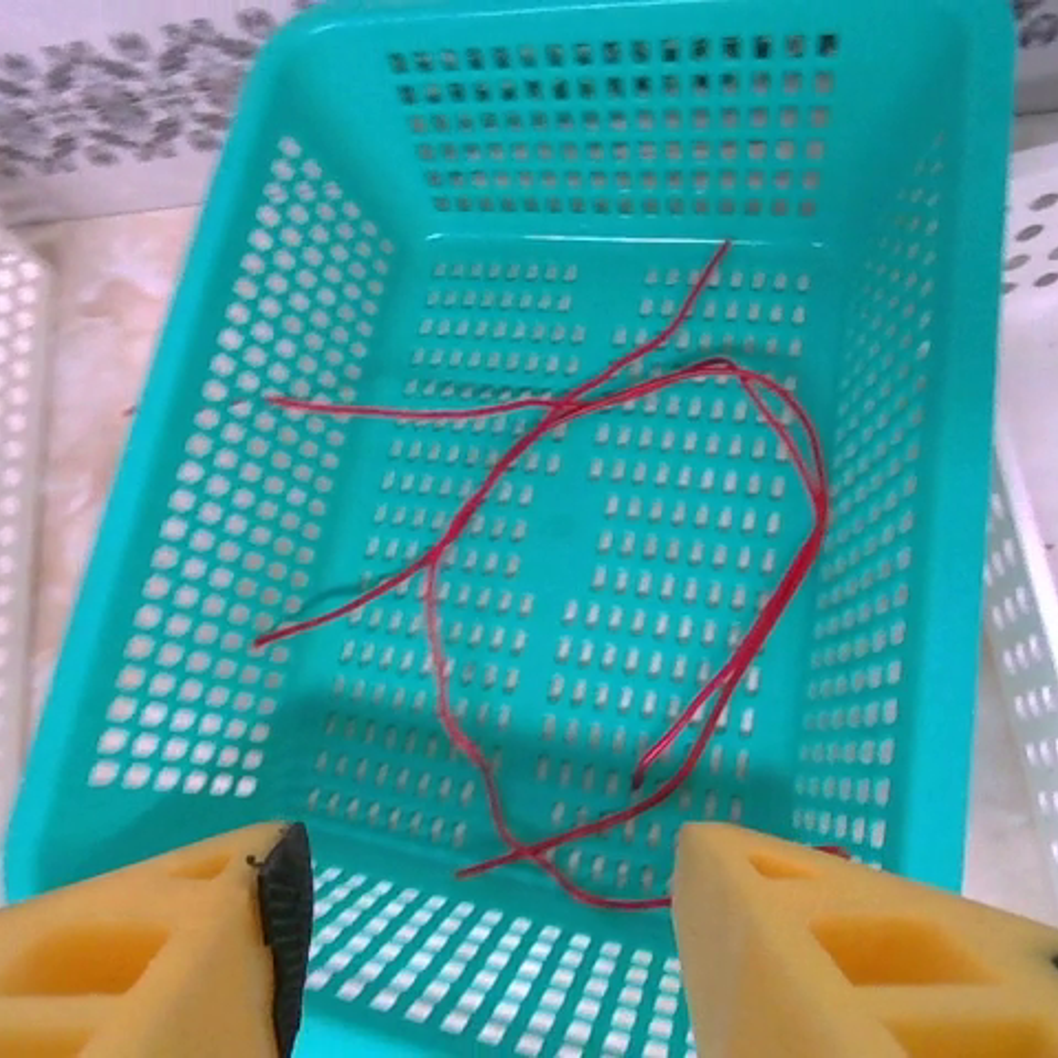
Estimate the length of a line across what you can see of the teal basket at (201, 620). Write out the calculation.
True size: about 26.1 cm
Edge pixels: (111, 498), (983, 547)
Apparent size = sqrt((983 - 111)^2 + (547 - 498)^2) = 873 px
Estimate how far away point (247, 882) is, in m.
0.077
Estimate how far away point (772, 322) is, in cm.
35.4
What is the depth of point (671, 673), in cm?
32.5
